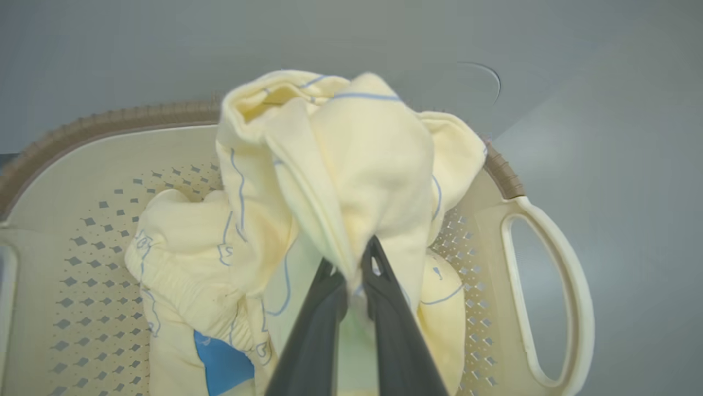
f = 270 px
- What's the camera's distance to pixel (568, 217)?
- Roughly 34 centimeters.
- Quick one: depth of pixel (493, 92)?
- Pixel (493, 92) sits about 24 centimeters away.
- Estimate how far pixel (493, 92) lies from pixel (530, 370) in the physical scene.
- About 22 centimeters.
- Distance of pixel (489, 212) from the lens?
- The camera is 16 centimeters from pixel (489, 212).
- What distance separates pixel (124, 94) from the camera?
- Its depth is about 18 centimeters.
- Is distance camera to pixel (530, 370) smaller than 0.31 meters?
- yes
